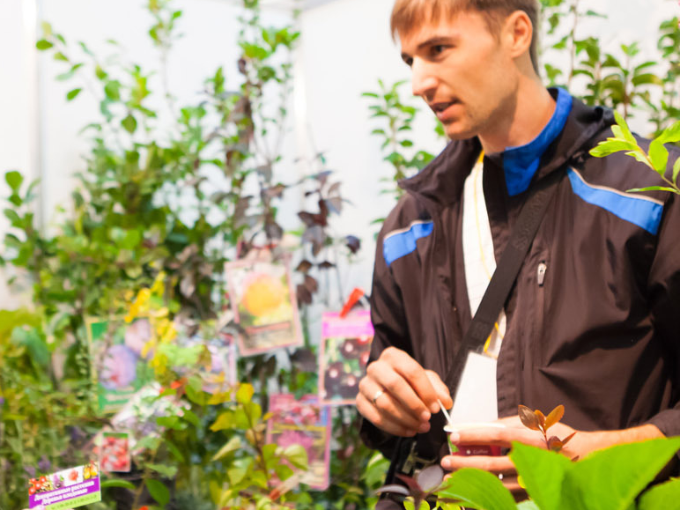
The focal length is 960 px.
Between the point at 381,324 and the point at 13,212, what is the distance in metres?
1.27

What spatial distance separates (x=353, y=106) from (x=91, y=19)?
863 mm

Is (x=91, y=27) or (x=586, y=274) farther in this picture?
(x=91, y=27)

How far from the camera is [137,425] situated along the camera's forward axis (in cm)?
210

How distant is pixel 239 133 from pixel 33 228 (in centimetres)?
66

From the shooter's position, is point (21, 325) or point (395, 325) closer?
point (395, 325)

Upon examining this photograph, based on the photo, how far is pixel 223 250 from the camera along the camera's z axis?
2965mm

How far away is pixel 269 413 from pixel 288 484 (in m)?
0.38

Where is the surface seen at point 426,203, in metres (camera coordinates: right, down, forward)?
(0.17, -0.10, 1.89)

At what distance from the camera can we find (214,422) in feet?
7.03

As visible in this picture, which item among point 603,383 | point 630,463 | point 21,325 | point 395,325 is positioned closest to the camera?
point 630,463

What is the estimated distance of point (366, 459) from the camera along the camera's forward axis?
2.72 m

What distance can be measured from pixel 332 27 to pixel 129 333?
135cm

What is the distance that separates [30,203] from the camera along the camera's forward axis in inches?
111

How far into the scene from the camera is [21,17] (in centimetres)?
286

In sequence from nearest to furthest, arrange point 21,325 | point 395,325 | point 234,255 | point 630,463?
point 630,463 → point 395,325 → point 21,325 → point 234,255

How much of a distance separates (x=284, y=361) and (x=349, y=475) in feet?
1.43

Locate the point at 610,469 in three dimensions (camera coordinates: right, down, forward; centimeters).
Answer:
(14, 11, 50)

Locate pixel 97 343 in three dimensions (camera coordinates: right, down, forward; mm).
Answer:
(-603, 220, 2335)

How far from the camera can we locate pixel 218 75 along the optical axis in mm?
2845

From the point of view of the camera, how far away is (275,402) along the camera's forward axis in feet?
8.27

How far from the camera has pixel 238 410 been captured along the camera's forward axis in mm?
2067

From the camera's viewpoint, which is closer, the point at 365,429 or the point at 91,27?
the point at 365,429
